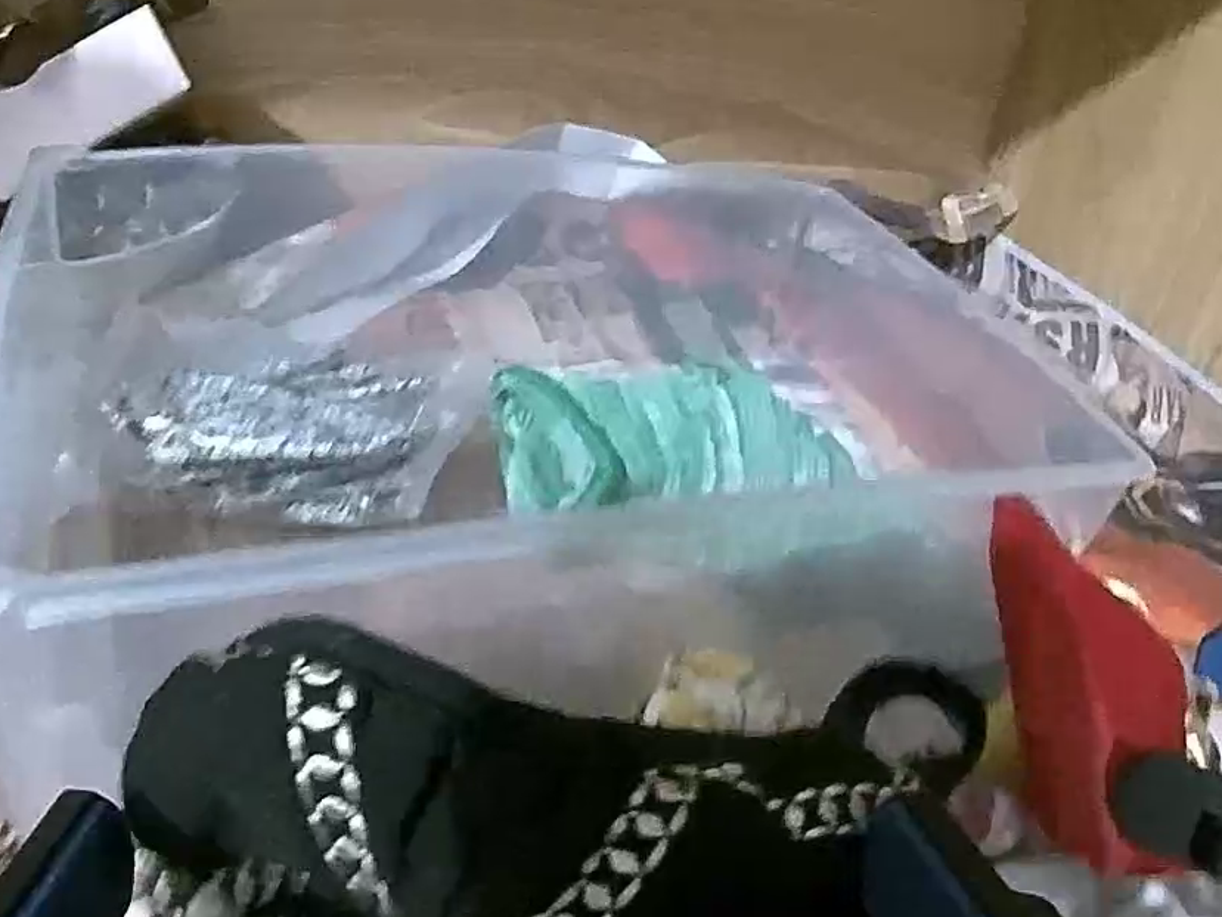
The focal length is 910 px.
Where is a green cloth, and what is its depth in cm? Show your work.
Position in the image: (648, 442)
Edges: (498, 440), (833, 435)
Apparent size = √((833 - 498)² + (440 - 435)²) = 335 px
True size ≈ 9.1 cm
Depth = focal length · true size / apparent size = 910 · 9.1 / 335 = 24.7 cm
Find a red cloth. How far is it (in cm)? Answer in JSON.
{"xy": [1076, 685], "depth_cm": 13.7}
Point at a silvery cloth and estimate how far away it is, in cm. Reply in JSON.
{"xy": [279, 434], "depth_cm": 19.3}
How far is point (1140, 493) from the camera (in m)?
0.313
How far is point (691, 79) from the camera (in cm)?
37.2
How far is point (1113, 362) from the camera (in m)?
0.383
